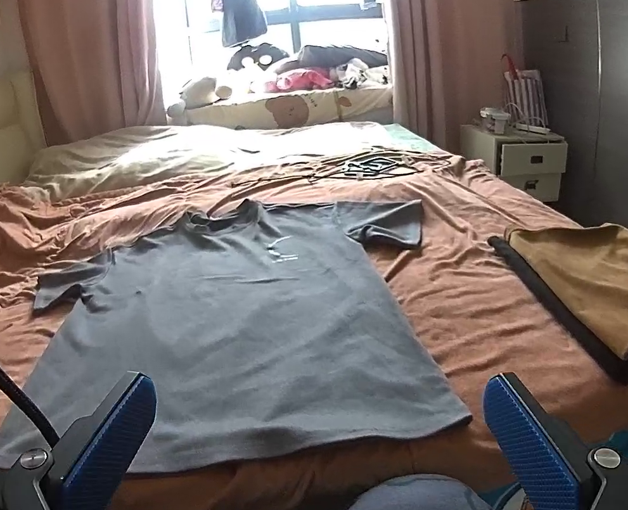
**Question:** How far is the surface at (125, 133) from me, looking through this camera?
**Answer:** about 63.1 inches

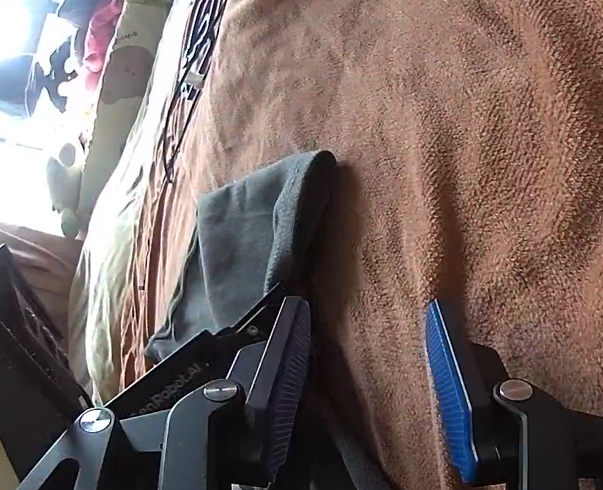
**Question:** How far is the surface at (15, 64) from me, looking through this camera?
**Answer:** about 53.7 inches

